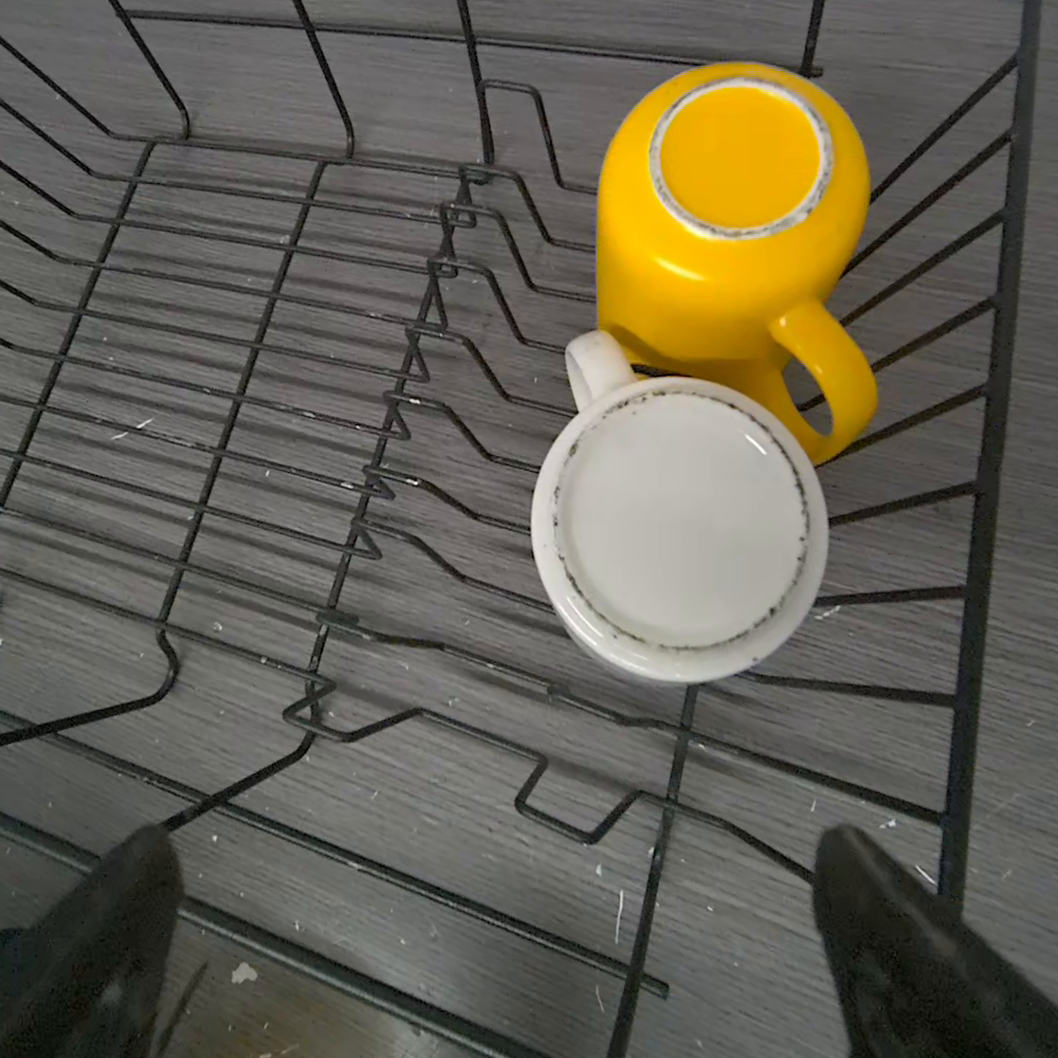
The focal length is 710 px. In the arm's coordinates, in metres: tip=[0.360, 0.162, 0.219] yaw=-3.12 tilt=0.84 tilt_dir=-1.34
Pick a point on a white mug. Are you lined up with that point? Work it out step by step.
White mug: at (675, 503)
Going straight down, the gripper lands at: (608, 772)
Gap right in the picture: about 0.032 m
Gap up in the picture: about 0.070 m
Picture right, in the arm's axes = (cos(yaw), sin(yaw)) = (cos(-3.12), sin(-3.12)) = (-1.000, -0.022)
Picture up, in the arm's axes = (-sin(yaw), cos(yaw)) = (0.022, -1.000)
Move = gap right * picture right + gap up * picture up = 0.032 * (-1.000, -0.022) + 0.070 * (0.022, -1.000) = (-0.030, -0.071) m
Goal = tip + move = (0.360, 0.162) + (-0.030, -0.071) = (0.330, 0.091) m
Distance to move = sqrt((-0.030)^2 + (-0.071)^2) = 0.077 m
Lined up (within 0.02 m)? 0.077 >= 0.02, so no
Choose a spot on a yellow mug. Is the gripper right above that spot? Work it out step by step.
Yellow mug: at (731, 206)
Going straight down, the gripper lands at: (608, 772)
Gap right in the picture: about 0.054 m
Gap up in the picture: about 0.146 m
Picture right, in the arm's axes = (cos(yaw), sin(yaw)) = (cos(-3.12), sin(-3.12)) = (-1.000, -0.022)
Picture up, in the arm's axes = (-sin(yaw), cos(yaw)) = (0.022, -1.000)
Move = gap right * picture right + gap up * picture up = 0.054 * (-1.000, -0.022) + 0.146 * (0.022, -1.000) = (-0.051, -0.147) m
Goal = tip + move = (0.360, 0.162) + (-0.051, -0.147) = (0.309, 0.015) m
Distance to move = sqrt((-0.051)^2 + (-0.147)^2) = 0.156 m
Lined up (within 0.02 m)? 0.156 >= 0.02, so no
